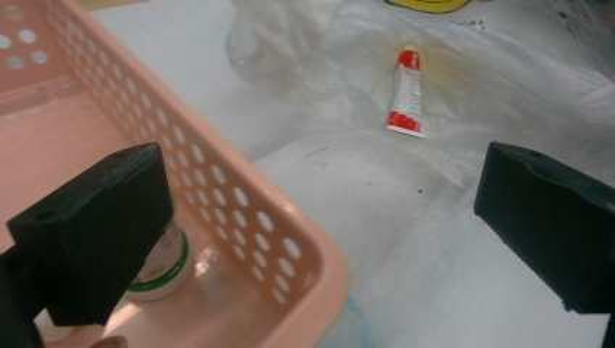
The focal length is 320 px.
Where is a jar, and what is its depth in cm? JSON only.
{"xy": [160, 266], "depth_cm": 14.4}
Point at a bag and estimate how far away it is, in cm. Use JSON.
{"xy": [303, 51], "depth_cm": 32.0}
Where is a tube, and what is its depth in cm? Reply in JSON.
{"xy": [406, 90], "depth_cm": 29.0}
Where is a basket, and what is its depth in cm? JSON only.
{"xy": [240, 218], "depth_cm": 13.8}
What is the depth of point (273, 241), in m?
0.12
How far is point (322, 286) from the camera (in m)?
0.10
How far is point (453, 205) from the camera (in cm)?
22.9
